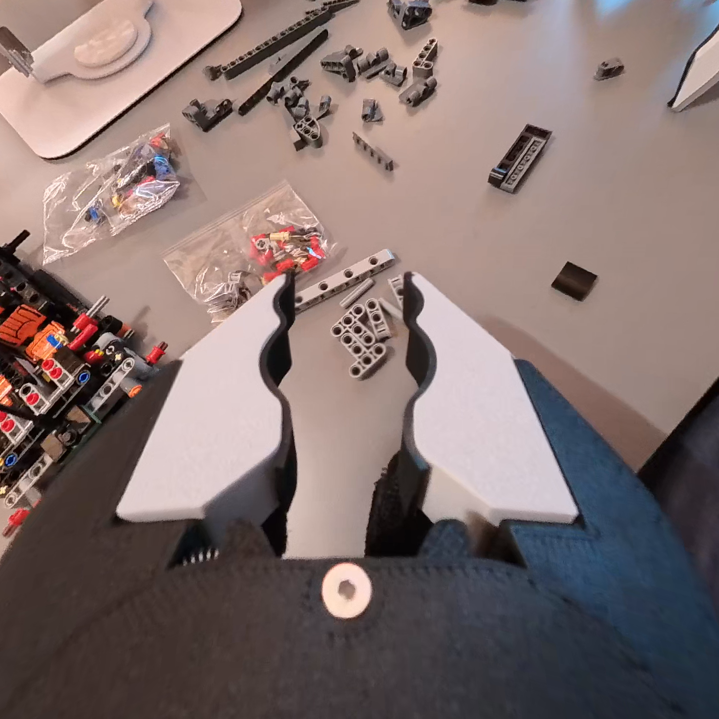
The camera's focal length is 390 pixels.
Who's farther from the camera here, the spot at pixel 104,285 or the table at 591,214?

spot at pixel 104,285

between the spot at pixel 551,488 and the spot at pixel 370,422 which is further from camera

spot at pixel 370,422

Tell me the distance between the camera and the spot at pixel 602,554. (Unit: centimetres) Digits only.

6.1

